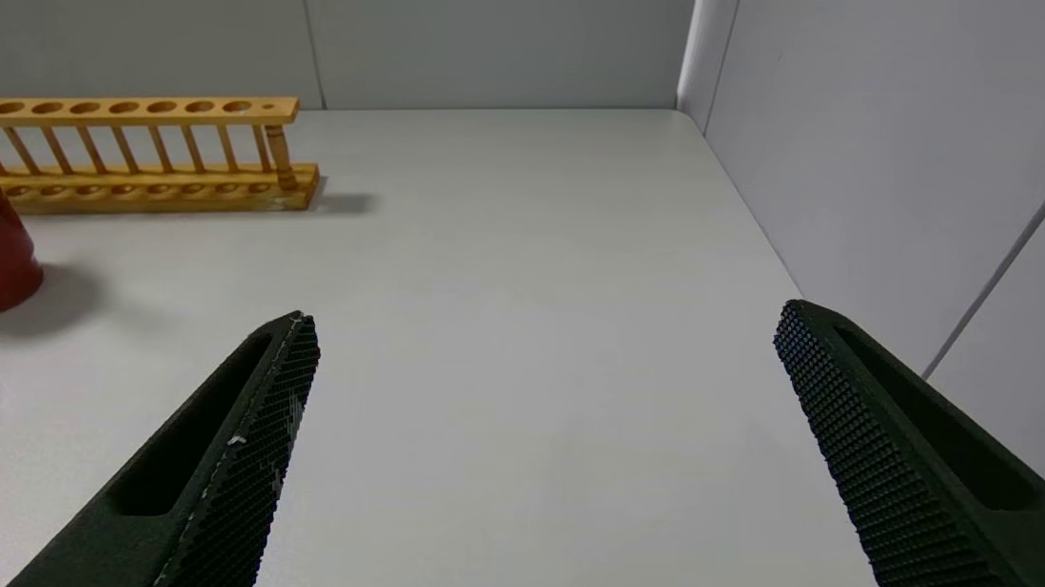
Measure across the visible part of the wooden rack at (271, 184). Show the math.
Real span: about 9.4 cm
Opposite edges: (131, 99), (132, 211)
Apparent span = sqrt((132 - 131)^2 + (211 - 99)^2) = 112 px
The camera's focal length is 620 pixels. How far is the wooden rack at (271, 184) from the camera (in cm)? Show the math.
Distance from the camera = focal length * real span / apparent span = 620 * 9.4 / 112 = 52.0 cm
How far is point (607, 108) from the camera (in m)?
0.761
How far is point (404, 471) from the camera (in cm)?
33.6
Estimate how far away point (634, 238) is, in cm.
53.9
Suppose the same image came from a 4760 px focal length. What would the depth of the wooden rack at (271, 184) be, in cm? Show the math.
Distance from the camera = focal length * real span / apparent span = 4760 * 9.4 / 112 = 399.5 cm
